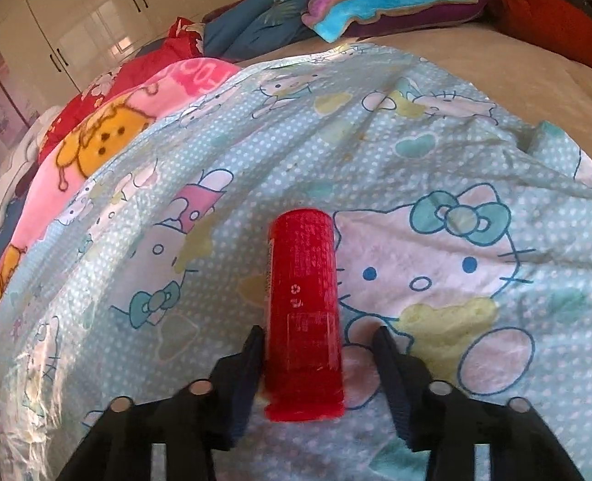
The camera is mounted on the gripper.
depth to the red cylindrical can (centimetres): 10
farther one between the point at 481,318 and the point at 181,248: point at 181,248
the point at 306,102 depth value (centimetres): 24
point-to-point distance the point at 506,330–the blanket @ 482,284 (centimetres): 2
